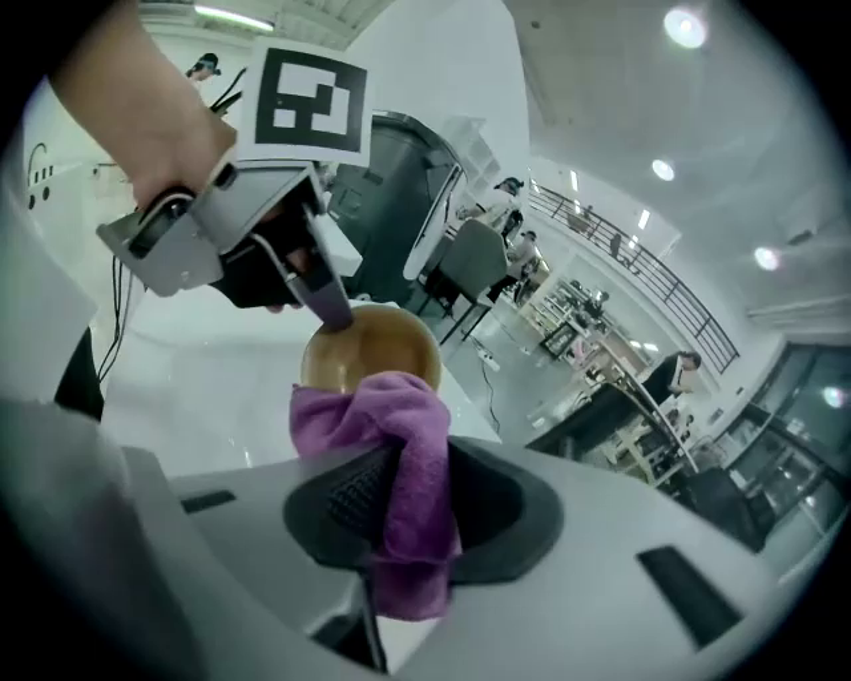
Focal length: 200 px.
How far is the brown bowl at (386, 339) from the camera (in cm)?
17.1
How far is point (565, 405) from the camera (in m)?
1.946
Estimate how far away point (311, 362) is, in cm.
15.2
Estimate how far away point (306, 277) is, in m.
0.116
